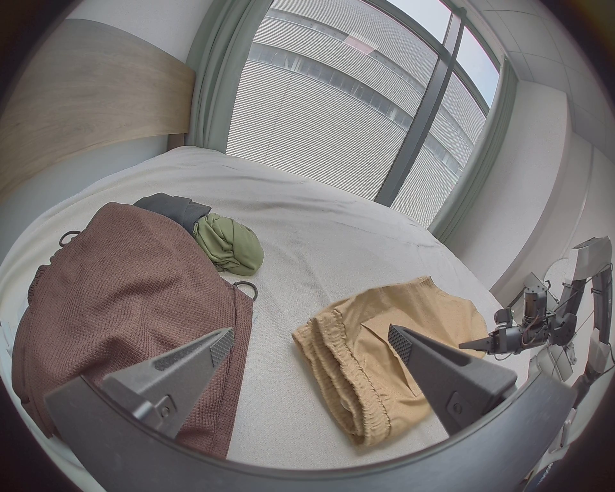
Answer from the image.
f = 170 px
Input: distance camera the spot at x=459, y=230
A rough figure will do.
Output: 1.51 m
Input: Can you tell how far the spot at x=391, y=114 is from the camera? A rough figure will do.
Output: 1.02 m
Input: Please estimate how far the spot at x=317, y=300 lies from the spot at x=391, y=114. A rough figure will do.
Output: 1.52 m
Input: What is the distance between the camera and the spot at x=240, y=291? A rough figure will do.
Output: 0.21 m
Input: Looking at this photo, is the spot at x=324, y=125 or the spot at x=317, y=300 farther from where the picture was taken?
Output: the spot at x=324, y=125
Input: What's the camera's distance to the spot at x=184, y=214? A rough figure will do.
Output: 0.22 m
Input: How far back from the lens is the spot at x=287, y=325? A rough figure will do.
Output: 0.21 m
